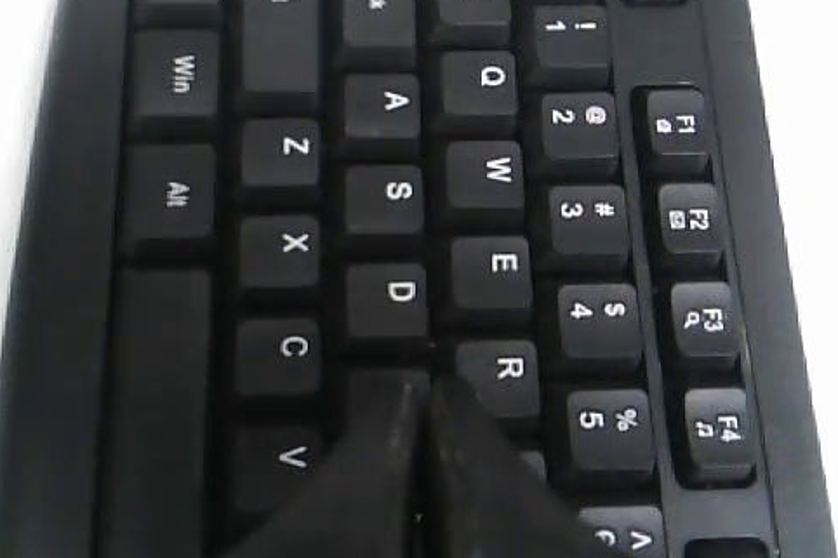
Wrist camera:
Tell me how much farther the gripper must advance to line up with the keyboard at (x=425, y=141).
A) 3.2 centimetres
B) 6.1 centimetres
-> B)
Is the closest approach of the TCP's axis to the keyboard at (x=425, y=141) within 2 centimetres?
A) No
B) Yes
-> A)
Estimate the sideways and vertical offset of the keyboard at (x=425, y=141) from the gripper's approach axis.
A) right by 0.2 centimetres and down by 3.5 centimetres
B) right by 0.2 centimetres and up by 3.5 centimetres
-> B)
